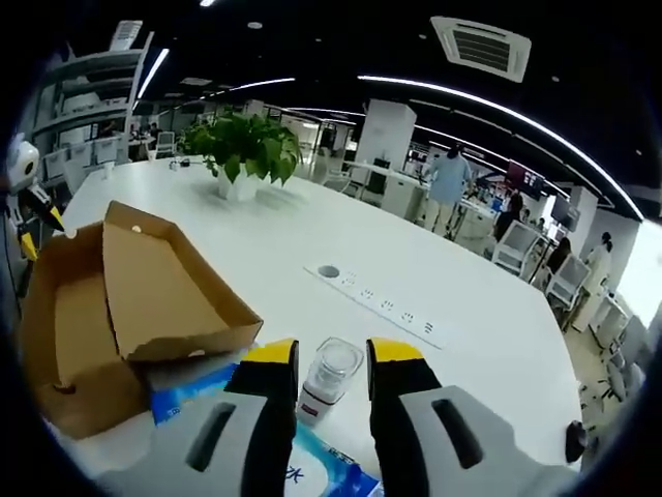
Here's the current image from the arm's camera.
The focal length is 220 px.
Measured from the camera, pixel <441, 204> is 2.329m away.
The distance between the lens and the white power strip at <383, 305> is 0.359m.
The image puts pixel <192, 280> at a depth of 0.281m.
